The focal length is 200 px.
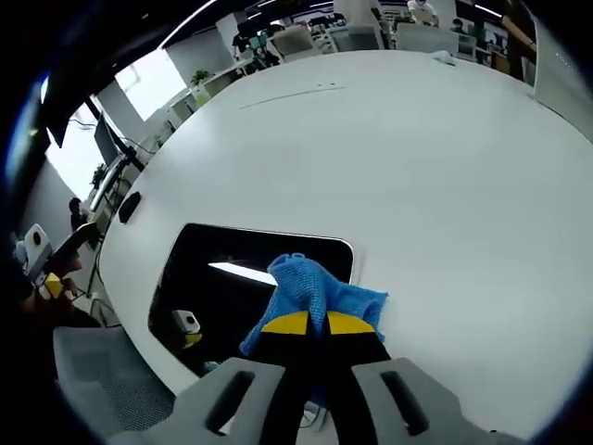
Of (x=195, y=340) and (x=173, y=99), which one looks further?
(x=173, y=99)

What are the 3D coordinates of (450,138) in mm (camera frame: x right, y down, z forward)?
(190, -115, 186)

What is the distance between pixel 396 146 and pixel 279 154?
15.4 centimetres

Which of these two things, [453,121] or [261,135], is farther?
[261,135]

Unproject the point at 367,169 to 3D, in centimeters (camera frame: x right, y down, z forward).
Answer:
(6.5, -6.0, 19.4)

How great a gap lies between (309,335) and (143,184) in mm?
680

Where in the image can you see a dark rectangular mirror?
[232, 287]

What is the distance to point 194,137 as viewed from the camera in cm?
46.7

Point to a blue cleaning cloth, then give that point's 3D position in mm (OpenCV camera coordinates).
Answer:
[315, 295], at (5, 37, 101)

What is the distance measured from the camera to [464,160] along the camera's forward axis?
0.534 feet

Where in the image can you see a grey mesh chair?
(102, 389)

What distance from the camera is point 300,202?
0.640ft

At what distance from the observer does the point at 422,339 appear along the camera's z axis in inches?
3.92

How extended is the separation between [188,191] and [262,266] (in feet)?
0.751

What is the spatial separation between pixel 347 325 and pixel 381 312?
0.161ft

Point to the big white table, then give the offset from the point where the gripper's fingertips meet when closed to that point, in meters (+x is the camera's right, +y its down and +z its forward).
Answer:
(398,158), offset (0.091, -0.131, 0.063)

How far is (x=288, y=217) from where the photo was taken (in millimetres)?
189

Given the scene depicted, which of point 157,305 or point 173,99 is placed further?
point 173,99

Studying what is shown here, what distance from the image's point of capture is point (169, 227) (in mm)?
254

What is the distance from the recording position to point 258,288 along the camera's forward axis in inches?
6.01

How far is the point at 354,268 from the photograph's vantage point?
0.143m
